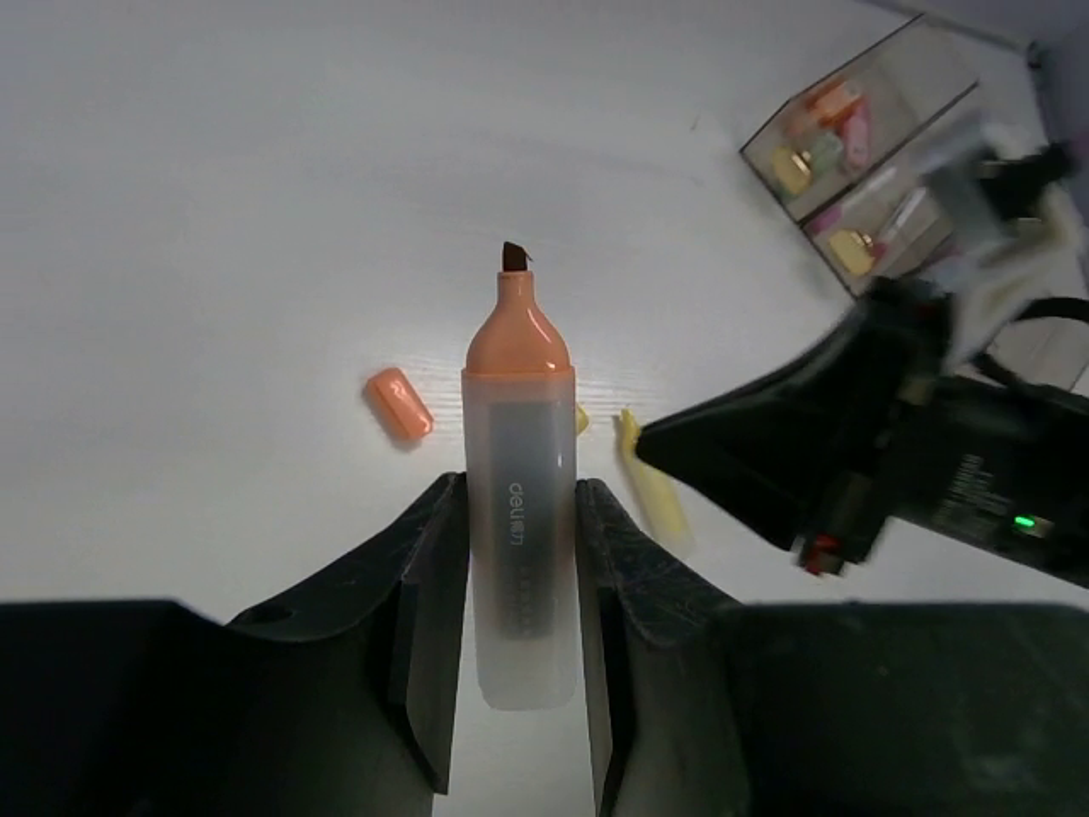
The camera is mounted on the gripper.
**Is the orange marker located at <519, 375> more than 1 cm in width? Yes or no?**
yes

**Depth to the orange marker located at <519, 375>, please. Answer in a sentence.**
The distance from the camera to the orange marker located at <519, 375> is 13.5 cm.

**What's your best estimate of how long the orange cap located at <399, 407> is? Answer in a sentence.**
The longest visible dimension of the orange cap located at <399, 407> is 4.2 cm.

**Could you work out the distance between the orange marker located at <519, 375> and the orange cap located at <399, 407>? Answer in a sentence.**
The orange cap located at <399, 407> lies at a distance from the orange marker located at <519, 375> of about 24.6 cm.

